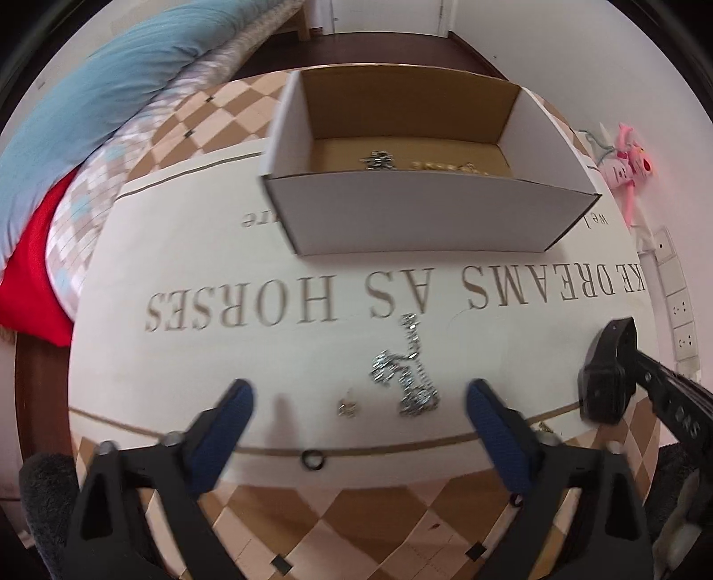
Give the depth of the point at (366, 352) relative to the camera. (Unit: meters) 0.149 m.
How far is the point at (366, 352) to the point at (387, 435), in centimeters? 4.7 cm.
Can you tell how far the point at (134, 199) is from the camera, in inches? 7.9 in.
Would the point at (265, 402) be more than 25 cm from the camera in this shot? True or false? False.
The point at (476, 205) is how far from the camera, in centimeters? 12.2 cm.
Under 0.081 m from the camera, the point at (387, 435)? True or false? False.
